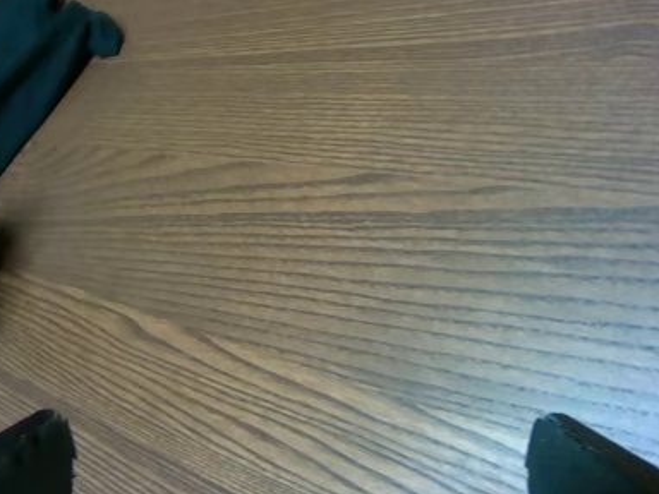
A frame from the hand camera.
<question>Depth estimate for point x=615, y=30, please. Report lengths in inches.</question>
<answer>12.0 in</answer>
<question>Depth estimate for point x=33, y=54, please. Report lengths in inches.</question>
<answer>21.6 in</answer>
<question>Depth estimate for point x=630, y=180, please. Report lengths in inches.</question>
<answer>10.6 in</answer>
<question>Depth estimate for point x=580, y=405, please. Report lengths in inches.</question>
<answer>9.5 in</answer>
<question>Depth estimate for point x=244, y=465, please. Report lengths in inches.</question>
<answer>11.6 in</answer>
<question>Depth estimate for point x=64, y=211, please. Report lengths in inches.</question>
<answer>17.7 in</answer>
